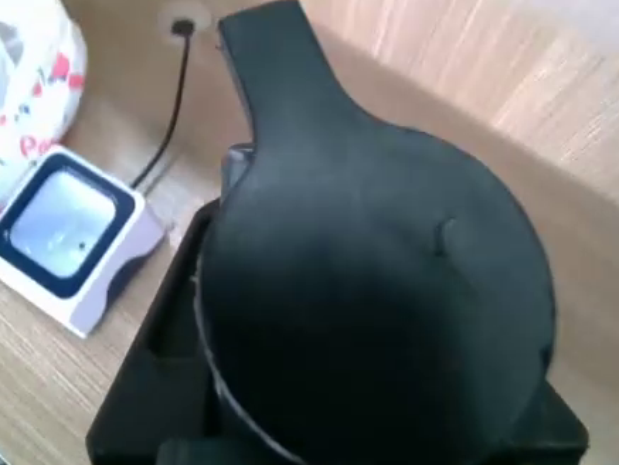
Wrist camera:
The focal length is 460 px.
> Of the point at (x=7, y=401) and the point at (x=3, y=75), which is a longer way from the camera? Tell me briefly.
I think the point at (x=3, y=75).
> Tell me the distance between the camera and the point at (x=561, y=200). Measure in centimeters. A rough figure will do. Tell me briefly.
Roughly 42 cm.
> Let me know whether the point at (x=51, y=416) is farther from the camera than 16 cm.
yes
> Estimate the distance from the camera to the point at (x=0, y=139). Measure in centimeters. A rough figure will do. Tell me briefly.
About 31 cm.
